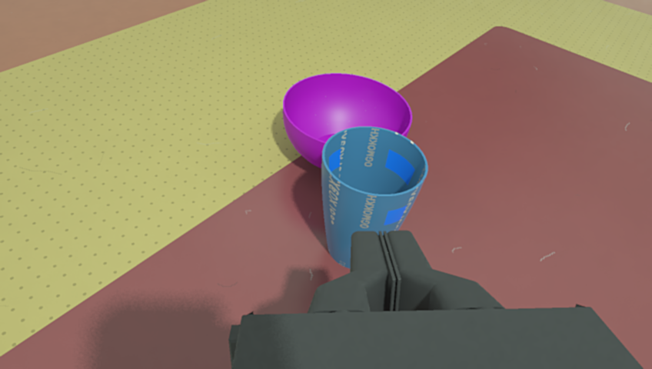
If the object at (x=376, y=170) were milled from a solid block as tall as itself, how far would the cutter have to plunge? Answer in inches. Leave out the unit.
3
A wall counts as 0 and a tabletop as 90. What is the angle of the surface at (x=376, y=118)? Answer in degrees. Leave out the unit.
34
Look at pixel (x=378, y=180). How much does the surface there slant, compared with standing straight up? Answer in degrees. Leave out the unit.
8
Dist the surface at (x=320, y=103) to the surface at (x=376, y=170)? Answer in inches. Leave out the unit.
4
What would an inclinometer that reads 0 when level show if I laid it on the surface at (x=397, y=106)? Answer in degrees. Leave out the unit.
85
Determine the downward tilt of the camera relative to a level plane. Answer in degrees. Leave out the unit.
43
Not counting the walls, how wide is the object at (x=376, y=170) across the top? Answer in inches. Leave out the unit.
2
